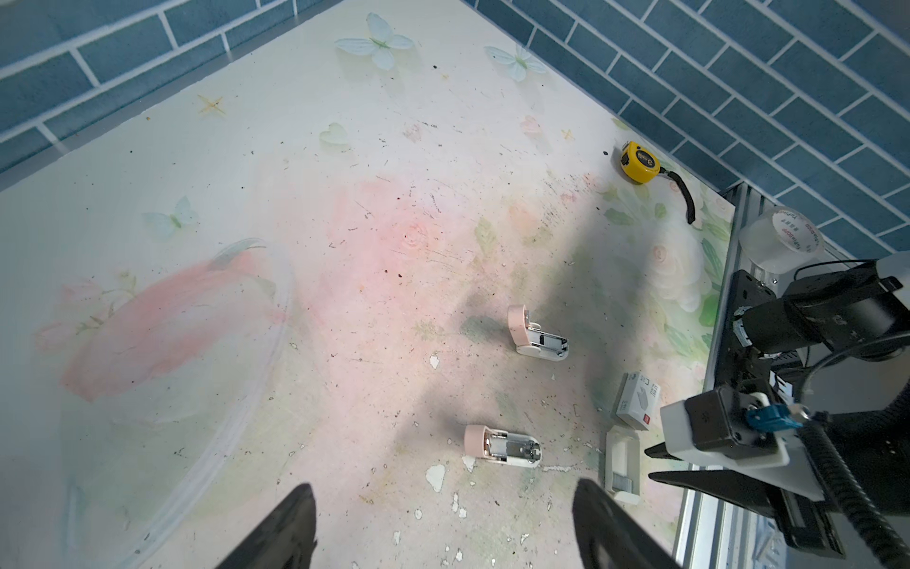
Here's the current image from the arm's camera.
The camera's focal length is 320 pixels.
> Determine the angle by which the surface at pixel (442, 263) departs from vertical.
90 degrees
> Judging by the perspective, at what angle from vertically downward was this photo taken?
31 degrees
